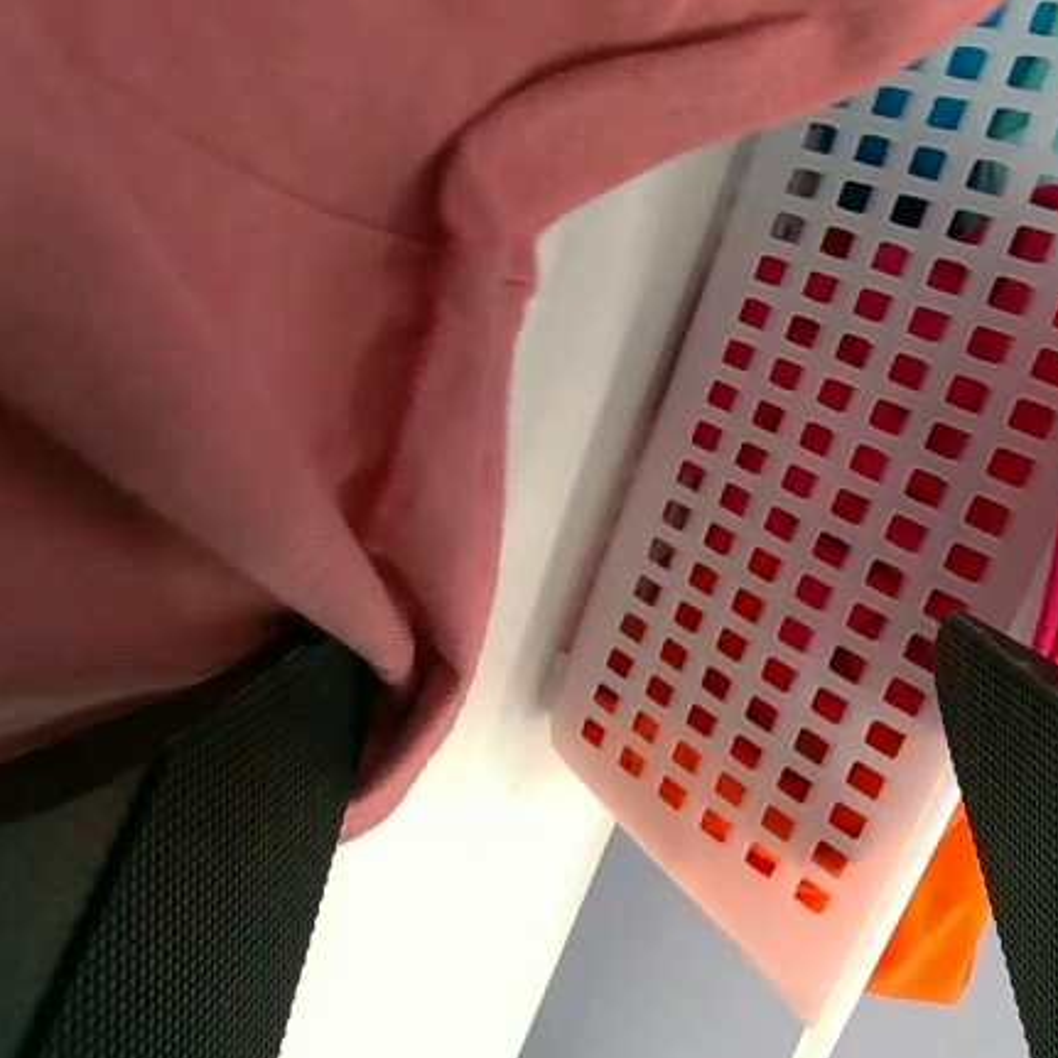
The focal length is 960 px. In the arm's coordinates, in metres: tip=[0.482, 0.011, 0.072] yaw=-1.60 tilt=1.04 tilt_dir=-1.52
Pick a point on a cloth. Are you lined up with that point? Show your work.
Cloth: at (119, 470)
Spot straight below the gripper: (384, 494)
Offset right in the picture ≈ -0.045 m
Offset up in the picture ≈ 0.053 m
Picture right, in the arm's axes = (cos(yaw), sin(yaw)) = (cos(-1.60), sin(-1.60)) = (-0.029, -1.000)
Picture up, in the arm's axes = (-sin(yaw), cos(yaw)) = (1.000, -0.029)
Move = offset right × picture right + offset up × picture up = -0.045 × (-0.029, -1.000) + 0.053 × (1.000, -0.029) = (0.054, 0.043) m
New position = tip + move = (0.482, 0.011) + (0.054, 0.043) = (0.536, 0.054) m
Distance to move = √(0.054² + 0.043²) = 0.069 m
Lined up (within 0.02 m)? 0.069 ≥ 0.02, so no
